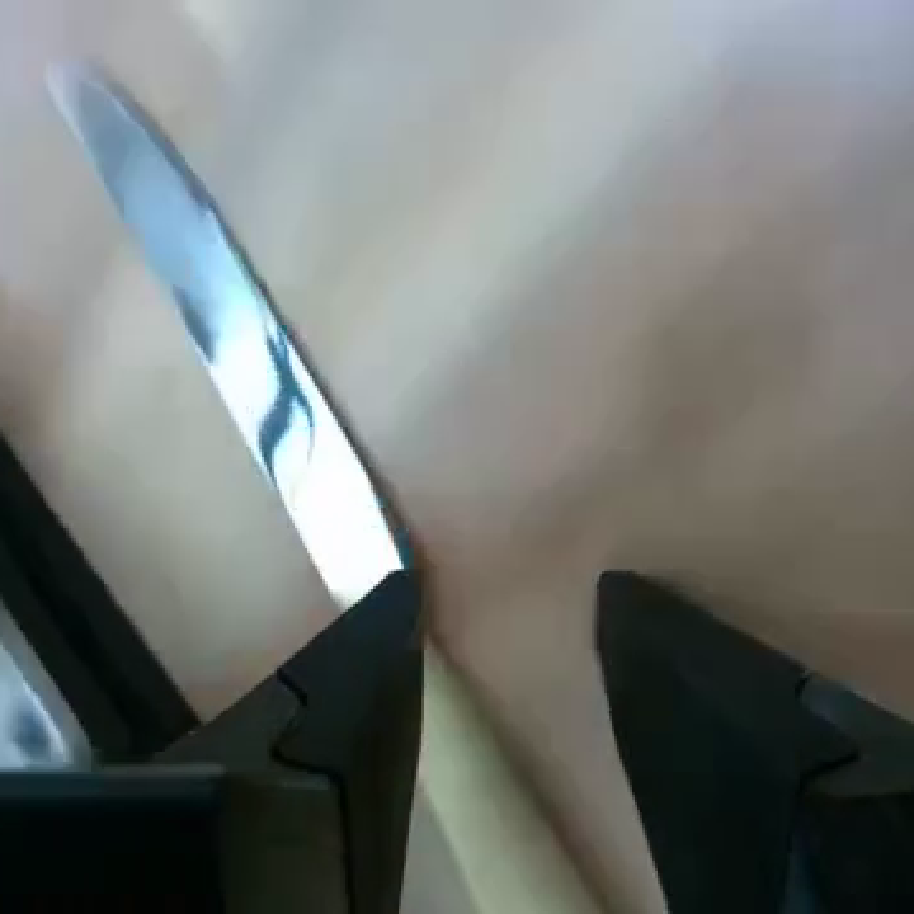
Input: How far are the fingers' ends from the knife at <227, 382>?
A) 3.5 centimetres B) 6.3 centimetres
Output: B
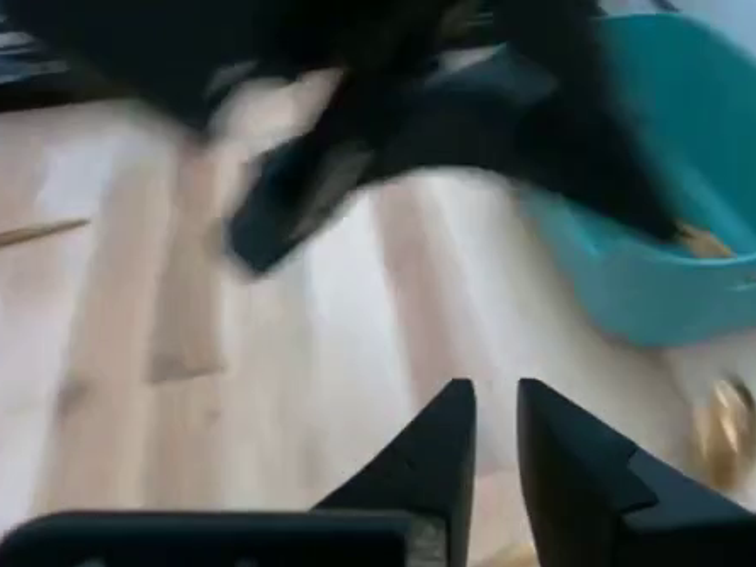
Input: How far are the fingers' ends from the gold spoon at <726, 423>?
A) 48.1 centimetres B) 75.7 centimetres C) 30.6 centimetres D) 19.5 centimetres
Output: D
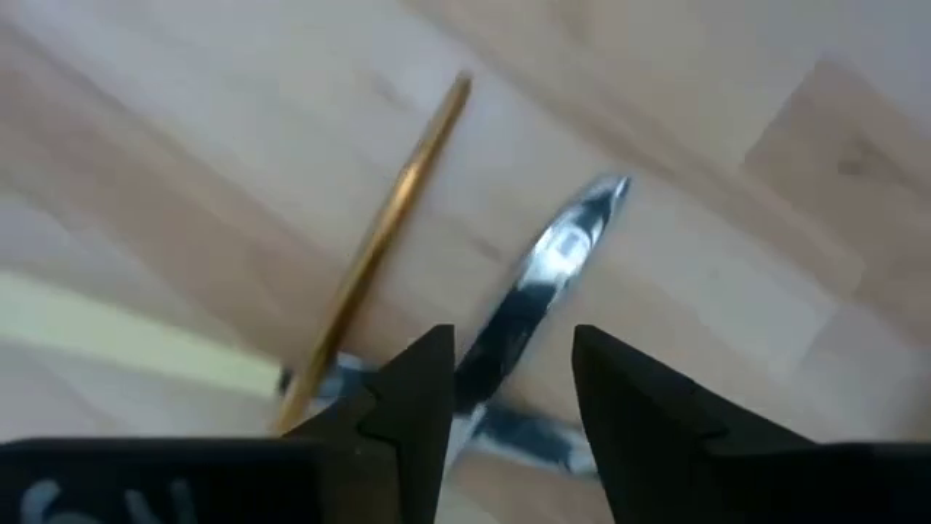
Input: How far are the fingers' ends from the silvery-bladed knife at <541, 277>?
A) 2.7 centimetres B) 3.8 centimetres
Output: B
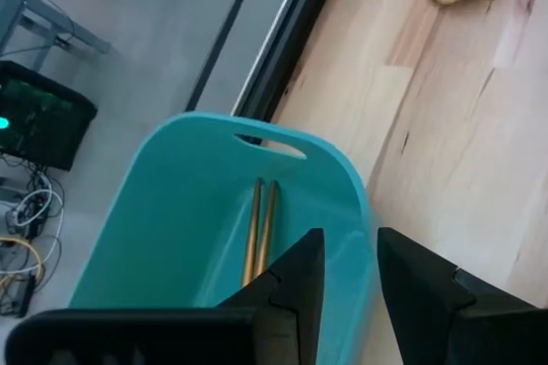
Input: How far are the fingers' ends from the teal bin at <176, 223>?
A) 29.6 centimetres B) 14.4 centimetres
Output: B
